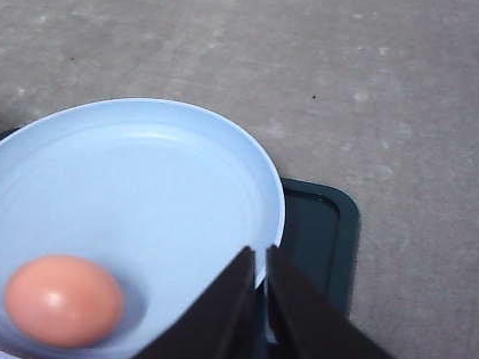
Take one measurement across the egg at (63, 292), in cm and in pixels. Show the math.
Actual span ≈ 4.3 cm
Edges: (63, 255), (63, 347)
Apparent span = 347 - 255 = 92 px
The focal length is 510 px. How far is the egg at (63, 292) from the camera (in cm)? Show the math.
Distance = focal length × actual span / apparent span = 510 × 4.3 / 92 = 23.8 cm
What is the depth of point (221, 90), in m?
0.449
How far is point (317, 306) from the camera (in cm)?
9.1
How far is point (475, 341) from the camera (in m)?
0.281
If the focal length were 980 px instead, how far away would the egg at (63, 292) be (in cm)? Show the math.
Distance = focal length × actual span / apparent span = 980 × 4.3 / 92 = 45.8 cm
